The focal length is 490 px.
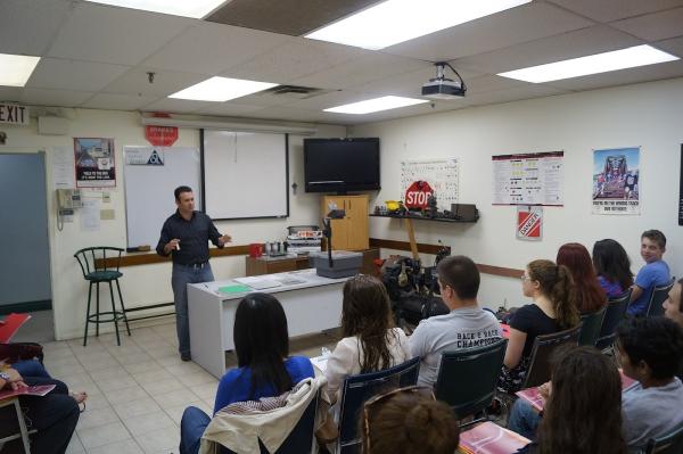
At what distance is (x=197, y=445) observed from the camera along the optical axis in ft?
6.73

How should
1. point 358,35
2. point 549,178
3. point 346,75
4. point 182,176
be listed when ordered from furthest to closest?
point 182,176, point 549,178, point 346,75, point 358,35

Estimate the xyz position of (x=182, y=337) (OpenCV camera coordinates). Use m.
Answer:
(-1.51, 1.05, 4.67)

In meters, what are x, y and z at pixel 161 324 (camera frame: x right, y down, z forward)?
(-2.15, 1.17, 5.86)

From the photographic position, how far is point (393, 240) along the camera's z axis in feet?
22.4

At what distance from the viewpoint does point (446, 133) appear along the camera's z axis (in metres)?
5.98

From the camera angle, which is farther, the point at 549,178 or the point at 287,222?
the point at 287,222

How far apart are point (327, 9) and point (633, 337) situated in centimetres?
196

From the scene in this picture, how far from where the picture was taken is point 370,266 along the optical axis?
6930mm

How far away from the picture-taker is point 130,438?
322 cm

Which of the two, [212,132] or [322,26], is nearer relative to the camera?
[322,26]

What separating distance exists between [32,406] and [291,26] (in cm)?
248

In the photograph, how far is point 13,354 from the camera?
9.86ft

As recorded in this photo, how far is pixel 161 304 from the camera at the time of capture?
5902 mm

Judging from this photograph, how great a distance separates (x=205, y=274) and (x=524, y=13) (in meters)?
3.57

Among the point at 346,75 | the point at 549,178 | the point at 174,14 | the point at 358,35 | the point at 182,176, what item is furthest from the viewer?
the point at 182,176

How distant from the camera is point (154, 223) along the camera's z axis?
5.80 meters

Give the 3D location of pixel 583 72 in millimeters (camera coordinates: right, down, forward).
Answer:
(1964, -1257, 3988)

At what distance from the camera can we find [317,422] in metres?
1.90

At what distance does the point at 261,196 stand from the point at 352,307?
458 centimetres

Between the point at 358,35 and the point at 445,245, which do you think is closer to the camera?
the point at 358,35

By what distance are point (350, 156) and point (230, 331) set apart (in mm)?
3344

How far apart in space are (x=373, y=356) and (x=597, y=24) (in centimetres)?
220
